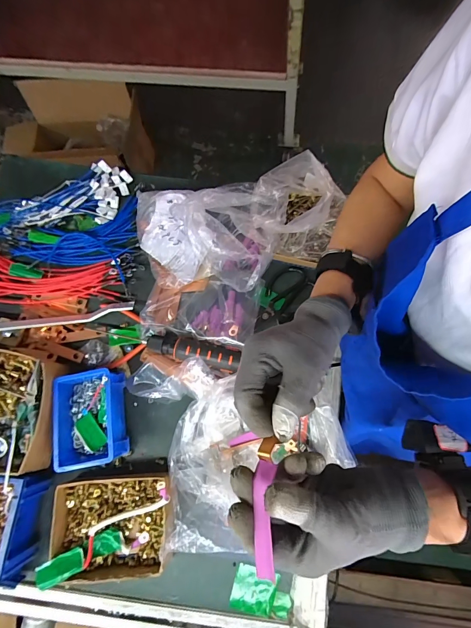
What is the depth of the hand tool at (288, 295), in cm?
61.6
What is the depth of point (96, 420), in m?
0.507
